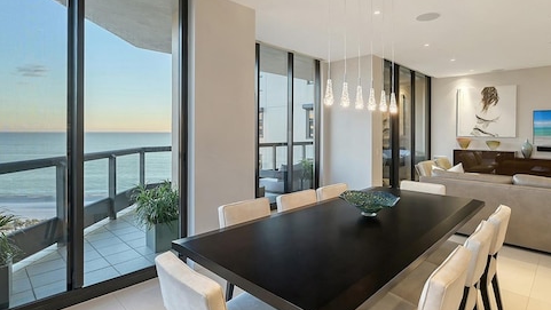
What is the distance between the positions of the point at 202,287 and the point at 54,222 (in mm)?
2065

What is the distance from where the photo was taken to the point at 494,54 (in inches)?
213

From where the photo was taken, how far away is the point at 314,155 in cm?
609

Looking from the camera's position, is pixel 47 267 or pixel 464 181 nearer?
pixel 47 267

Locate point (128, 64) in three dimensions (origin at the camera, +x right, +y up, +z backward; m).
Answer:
(-1.35, 0.84, -2.84)

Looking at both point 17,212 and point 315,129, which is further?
point 315,129

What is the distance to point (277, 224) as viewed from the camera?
204 cm

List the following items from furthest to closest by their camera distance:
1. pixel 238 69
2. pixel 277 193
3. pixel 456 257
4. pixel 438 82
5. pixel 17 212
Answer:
1. pixel 438 82
2. pixel 277 193
3. pixel 238 69
4. pixel 17 212
5. pixel 456 257

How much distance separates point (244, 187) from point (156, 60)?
1.64 meters

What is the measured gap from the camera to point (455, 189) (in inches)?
153

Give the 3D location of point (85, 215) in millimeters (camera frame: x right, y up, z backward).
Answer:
(-1578, -498, -2663)

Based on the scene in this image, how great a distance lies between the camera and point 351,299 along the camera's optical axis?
1.14 meters

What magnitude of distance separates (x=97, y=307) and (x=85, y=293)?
0.59ft

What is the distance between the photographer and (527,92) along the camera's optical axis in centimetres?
661

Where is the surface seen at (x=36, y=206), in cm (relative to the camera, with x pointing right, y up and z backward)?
(-183, -39, -246)

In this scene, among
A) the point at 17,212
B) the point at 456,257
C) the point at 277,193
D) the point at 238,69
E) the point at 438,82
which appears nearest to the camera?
the point at 456,257

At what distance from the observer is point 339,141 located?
6.01 meters

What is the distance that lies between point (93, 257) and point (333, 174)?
173 inches

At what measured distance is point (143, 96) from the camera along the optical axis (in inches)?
116

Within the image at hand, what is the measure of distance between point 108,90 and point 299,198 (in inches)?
76.1

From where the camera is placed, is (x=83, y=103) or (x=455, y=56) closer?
(x=83, y=103)

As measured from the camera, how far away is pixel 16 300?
242cm

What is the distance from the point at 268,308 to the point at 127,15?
2.74 meters
